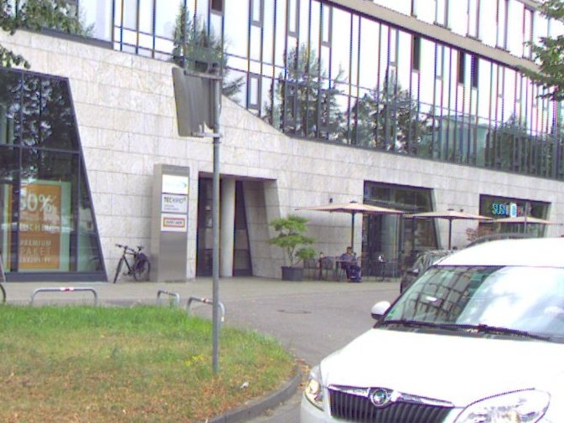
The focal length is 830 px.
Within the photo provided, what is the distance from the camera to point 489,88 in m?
43.2

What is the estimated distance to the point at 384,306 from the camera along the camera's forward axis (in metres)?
6.45

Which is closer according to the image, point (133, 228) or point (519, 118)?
point (133, 228)

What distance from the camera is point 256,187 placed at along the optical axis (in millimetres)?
31013

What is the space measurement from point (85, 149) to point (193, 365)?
596 inches

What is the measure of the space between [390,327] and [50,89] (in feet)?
104

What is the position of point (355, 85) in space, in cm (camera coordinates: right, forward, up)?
(268, 3363, 470)

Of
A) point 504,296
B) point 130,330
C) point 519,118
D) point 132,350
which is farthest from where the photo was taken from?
point 519,118

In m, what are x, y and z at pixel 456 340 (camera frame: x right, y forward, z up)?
(1.00, 5.25, -0.75)

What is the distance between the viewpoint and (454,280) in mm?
7128

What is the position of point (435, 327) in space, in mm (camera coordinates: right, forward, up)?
(934, 5528, -710)

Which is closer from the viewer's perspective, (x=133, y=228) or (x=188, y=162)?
(x=133, y=228)

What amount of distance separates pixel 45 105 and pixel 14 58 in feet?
94.9

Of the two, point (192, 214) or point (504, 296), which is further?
point (192, 214)

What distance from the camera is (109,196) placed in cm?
2349

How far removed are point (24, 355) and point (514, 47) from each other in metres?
39.0

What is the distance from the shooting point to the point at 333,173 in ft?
106

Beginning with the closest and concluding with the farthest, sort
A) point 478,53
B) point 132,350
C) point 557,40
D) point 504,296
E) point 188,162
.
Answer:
point 504,296 < point 132,350 < point 557,40 < point 188,162 < point 478,53

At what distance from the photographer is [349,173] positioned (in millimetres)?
33070

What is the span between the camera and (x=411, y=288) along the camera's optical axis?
632 centimetres

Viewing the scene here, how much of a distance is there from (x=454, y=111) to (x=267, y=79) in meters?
12.1

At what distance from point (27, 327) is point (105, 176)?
495 inches

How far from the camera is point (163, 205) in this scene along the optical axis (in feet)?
79.6
